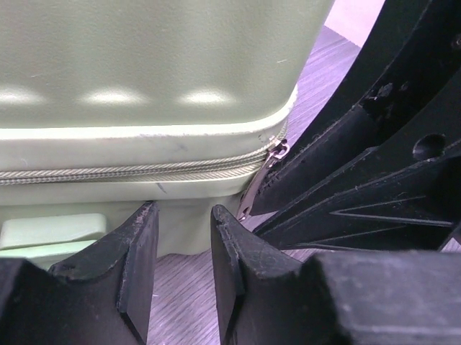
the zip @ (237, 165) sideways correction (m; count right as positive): +0.023
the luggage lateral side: left
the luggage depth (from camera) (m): 0.098
